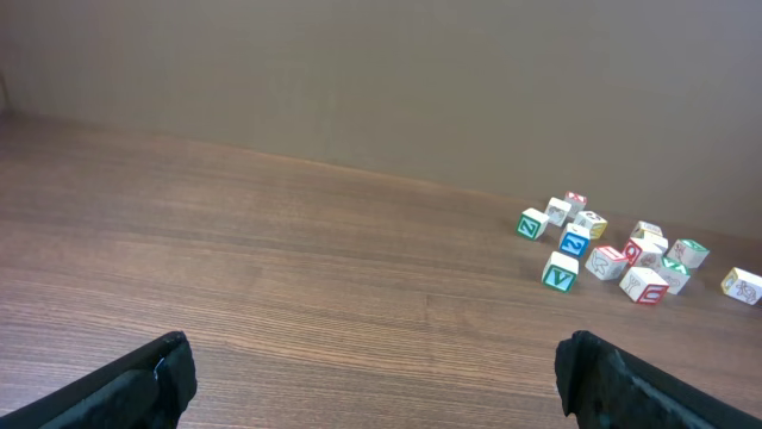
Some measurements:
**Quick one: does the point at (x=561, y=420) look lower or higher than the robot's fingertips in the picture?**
lower

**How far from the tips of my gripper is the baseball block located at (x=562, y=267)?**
38.8 centimetres

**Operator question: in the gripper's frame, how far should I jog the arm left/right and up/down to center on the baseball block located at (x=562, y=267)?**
right by 19.9 centimetres and down by 16.8 centimetres

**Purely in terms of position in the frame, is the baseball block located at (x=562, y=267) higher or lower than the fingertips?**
higher

